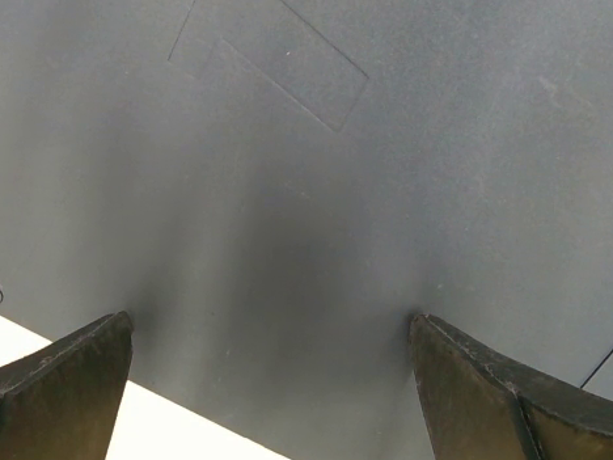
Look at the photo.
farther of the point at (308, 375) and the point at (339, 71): point at (308, 375)
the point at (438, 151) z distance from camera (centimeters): 14.1
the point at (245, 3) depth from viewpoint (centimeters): 13.3
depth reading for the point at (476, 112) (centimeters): 13.8
